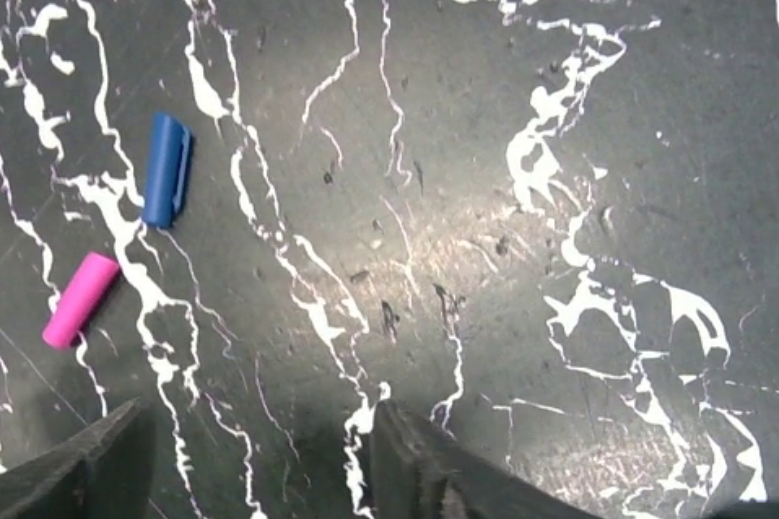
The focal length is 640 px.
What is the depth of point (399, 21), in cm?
23.1
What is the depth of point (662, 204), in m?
0.213
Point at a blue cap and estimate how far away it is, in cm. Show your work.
Position in the image: (171, 139)
Edge pixels: (161, 227), (174, 119)
Size in the image = √((174 − 161)² + (227 − 119)²) = 109 px
Physical size ≈ 4.1 cm
Depth = focal length × physical size ÷ size in the image = 640 × 4.1 ÷ 109 = 24.1 cm
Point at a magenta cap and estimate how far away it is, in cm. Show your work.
Position in the image: (95, 275)
Edge pixels: (48, 344), (106, 258)
Size in the image = √((106 − 48)² + (344 − 258)²) = 104 px
Physical size ≈ 4.1 cm
Depth = focal length × physical size ÷ size in the image = 640 × 4.1 ÷ 104 = 25.2 cm
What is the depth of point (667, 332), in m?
0.213
